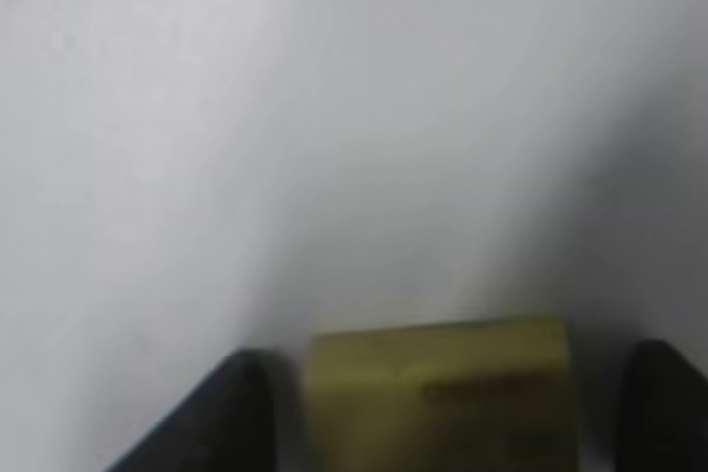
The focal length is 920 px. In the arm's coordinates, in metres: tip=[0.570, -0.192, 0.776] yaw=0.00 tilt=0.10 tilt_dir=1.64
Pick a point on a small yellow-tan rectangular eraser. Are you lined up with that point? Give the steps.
Small yellow-tan rectangular eraser: at (444, 416)
Where the gripper would land: (447, 424)
Gap right in the picture ≈ -0.001 m
Gap up in the picture ≈ 0.008 m
Picture right, in the arm's axes = (cos(yaw), sin(yaw)) = (cos(0.00), sin(0.00)) = (1.000, 0.000)
Picture up, in the arm's axes = (-sin(yaw), cos(yaw)) = (0.000, 1.000)
Move = gap right × picture right + gap up × picture up = -0.001 × (1.000, 0.000) + 0.008 × (0.000, 1.000) = (-0.001, 0.008) m
New position = tip + move = (0.570, -0.192) + (-0.001, 0.008) = (0.569, -0.184) m
Length of the move = √((-0.001)² + 0.008²) = 0.008 m
Lined up (within 0.02 m)? 0.008 < 0.02, so yes
